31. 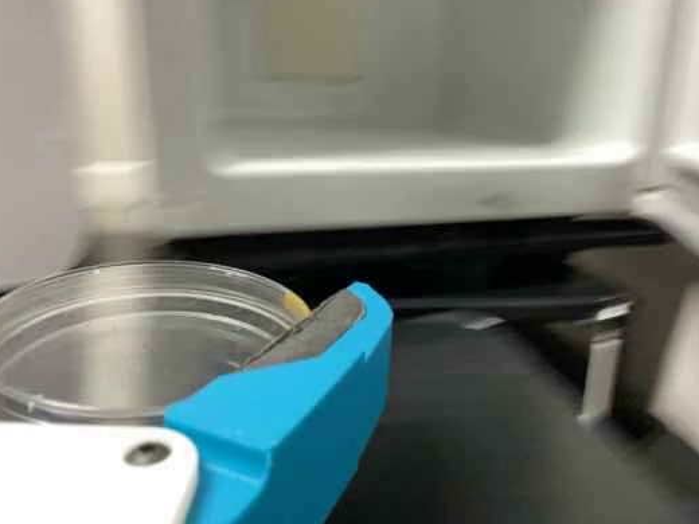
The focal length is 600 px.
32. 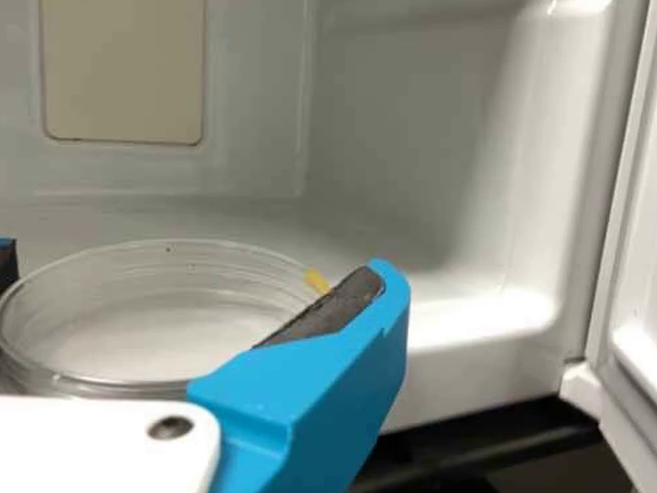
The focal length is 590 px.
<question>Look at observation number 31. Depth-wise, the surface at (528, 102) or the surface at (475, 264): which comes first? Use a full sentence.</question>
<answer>Of the two, the surface at (528, 102) and the surface at (475, 264), the one nearest the camera is the surface at (475, 264).</answer>
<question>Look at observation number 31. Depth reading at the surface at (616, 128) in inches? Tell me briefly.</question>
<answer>The scene depth at the surface at (616, 128) is 15.2 inches.</answer>
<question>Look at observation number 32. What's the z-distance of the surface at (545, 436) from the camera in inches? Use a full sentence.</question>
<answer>The estimated depth of the surface at (545, 436) from the camera is 9.5 inches.</answer>
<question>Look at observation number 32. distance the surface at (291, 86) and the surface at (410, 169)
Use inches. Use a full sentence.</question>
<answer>distance from the surface at (291, 86) to the surface at (410, 169) is roughly 5.7 inches</answer>
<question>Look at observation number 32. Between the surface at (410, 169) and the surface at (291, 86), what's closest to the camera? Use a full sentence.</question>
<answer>Of the surface at (410, 169) and the surface at (291, 86), the shallower in depth is the surface at (410, 169).</answer>
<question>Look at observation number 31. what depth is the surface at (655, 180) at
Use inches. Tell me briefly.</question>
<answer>The surface at (655, 180) is at a depth of 14.9 inches.</answer>
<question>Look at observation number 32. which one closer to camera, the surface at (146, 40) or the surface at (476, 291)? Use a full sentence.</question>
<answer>Comparing how far the surface at (146, 40) and the surface at (476, 291) are from the camera, the nearer is the surface at (476, 291).</answer>
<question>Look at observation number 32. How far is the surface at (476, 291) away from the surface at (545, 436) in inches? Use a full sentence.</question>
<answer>The real-world distance between the surface at (476, 291) and the surface at (545, 436) is approximately 2.6 inches.</answer>
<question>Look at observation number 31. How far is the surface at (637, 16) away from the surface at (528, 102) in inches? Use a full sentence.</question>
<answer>The direct distance between the surface at (637, 16) and the surface at (528, 102) works out to 4.5 inches.</answer>
